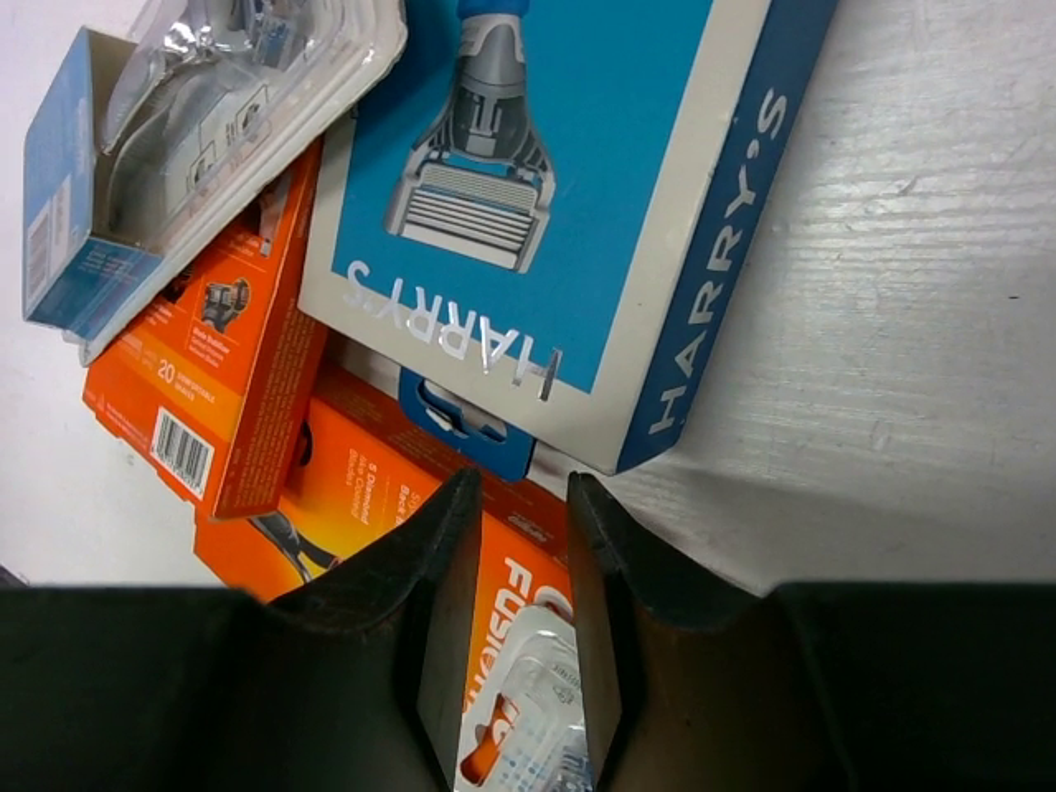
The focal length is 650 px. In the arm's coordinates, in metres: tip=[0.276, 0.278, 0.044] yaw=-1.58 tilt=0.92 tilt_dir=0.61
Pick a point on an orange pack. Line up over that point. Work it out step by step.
Orange pack: pixel (368, 466)
Spot straight below the gripper: (596, 444)
Error right in the image ~ -0.065 m
Error up in the image ~ -0.012 m
Image right, in the arm's axes = (cos(yaw), sin(yaw)) = (cos(-1.58), sin(-1.58)) = (-0.009, -1.000)
Image up, in the arm's axes = (-sin(yaw), cos(yaw)) = (1.000, -0.009)
Move = error right * image right + error up * image up = -0.065 * (-0.009, -1.000) + (-0.012) * (1.000, -0.009) = (-0.011, 0.065) m
New position = tip + move = (0.276, 0.278) + (-0.011, 0.065) = (0.265, 0.343) m
Length of the move = sqrt((-0.011)**2 + 0.065**2) = 0.066 m
Lined up before moving (within 0.02 m)? 0.066 >= 0.02, so no
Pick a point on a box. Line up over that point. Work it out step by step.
Box: pixel (203, 386)
Spot straight below the gripper: (596, 444)
Error right in the image ~ -0.111 m
Error up in the image ~ 0.011 m
Image right, in the arm's axes = (cos(yaw), sin(yaw)) = (cos(-1.58), sin(-1.58)) = (-0.009, -1.000)
Image up, in the arm's axes = (-sin(yaw), cos(yaw)) = (1.000, -0.009)
Move = error right * image right + error up * image up = -0.111 * (-0.009, -1.000) + 0.011 * (1.000, -0.009) = (0.012, 0.111) m
New position = tip + move = (0.276, 0.278) + (0.012, 0.111) = (0.288, 0.389) m
Length of the move = sqrt(0.012**2 + 0.111**2) = 0.112 m
Lined up before moving (within 0.02 m)? 0.112 >= 0.02, so no
